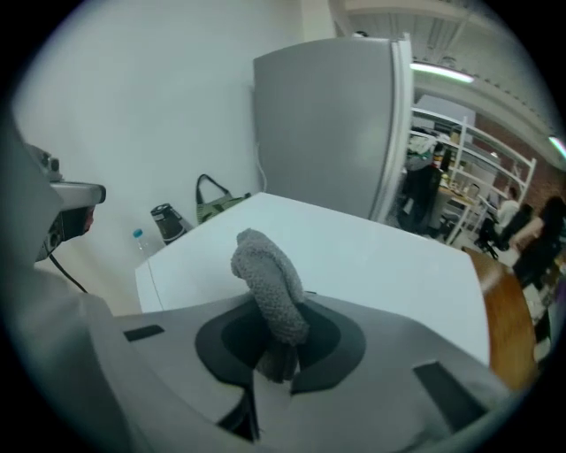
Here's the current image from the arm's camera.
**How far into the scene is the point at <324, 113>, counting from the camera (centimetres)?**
Looks like 35.9 centimetres.

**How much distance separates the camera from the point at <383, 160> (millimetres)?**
Looks like 362 millimetres.

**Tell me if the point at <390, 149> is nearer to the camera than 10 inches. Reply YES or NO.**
NO

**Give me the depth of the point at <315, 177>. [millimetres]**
It's 513 millimetres away.

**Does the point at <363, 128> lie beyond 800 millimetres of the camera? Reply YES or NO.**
NO

